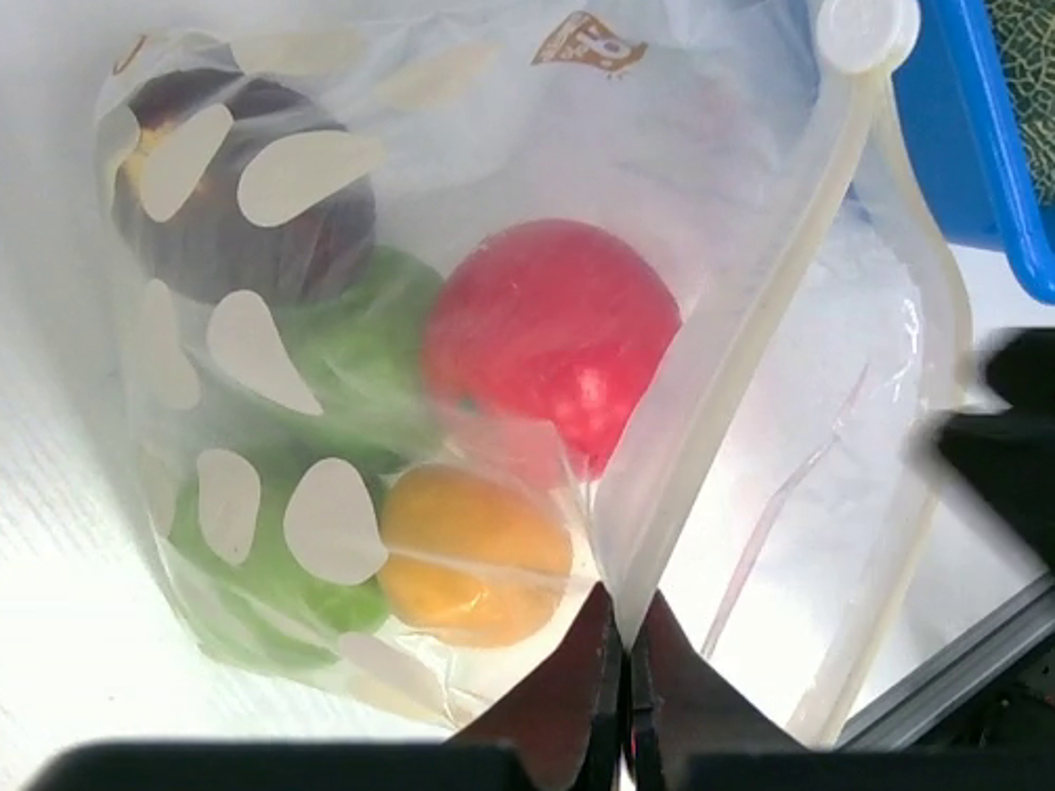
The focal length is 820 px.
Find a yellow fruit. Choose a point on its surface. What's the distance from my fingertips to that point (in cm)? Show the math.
Where the fingertips would meet: pixel (632, 598), depth ≈ 14.9 cm
Yellow fruit: pixel (475, 573), depth ≈ 23.7 cm
Forward = object depth - fingertip depth = 23.7 - 14.9 = 8.8 cm
Right of the fingertips ≈ -4.7 cm
Down from the fingertips ≈ 0.4 cm
Straight-line distance = √(forward² + right² + down²) = √(8.8² + (-4.7)² + 0.4²) = 10.0 cm
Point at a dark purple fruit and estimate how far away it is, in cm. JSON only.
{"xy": [208, 252], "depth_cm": 24.8}
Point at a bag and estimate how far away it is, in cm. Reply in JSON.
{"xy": [441, 458], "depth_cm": 24.8}
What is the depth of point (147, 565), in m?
0.304
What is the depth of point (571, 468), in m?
0.238
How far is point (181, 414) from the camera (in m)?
0.278
